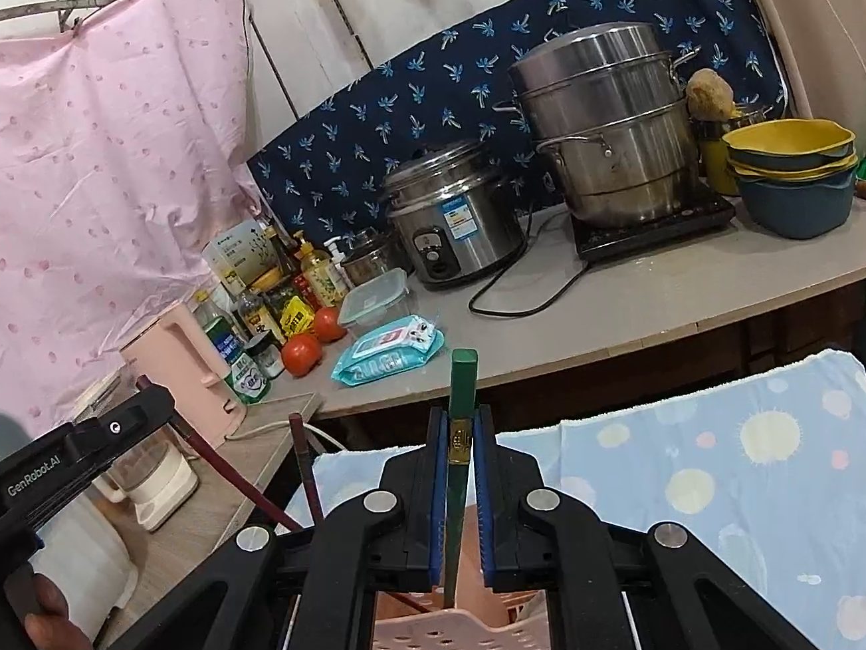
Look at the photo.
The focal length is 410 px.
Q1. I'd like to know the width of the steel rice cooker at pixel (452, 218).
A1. 0.228 m.

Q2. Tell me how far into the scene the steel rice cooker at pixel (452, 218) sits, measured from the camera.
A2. 0.748 m.

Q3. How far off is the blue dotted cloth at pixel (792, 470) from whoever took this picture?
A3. 0.243 m.

